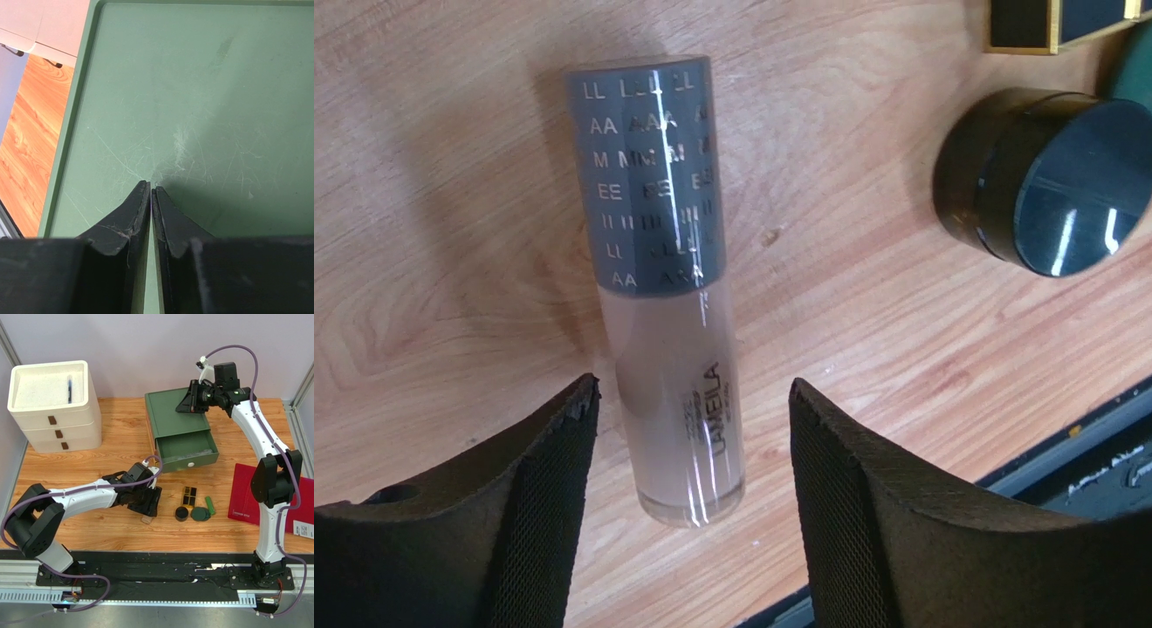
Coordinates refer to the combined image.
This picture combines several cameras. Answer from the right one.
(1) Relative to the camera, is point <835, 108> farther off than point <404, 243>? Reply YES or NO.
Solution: YES
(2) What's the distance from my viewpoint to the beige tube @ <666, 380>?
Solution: 12.7 cm, roughly.
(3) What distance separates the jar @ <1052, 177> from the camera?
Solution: Somewhere near 14.1 cm.
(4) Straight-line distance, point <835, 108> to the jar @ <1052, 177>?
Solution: Around 5.5 cm.
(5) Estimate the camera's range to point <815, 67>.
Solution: That's 14.1 cm.
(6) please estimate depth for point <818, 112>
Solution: About 14.7 cm from the camera.
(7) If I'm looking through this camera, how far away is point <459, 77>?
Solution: Close to 11.6 cm.
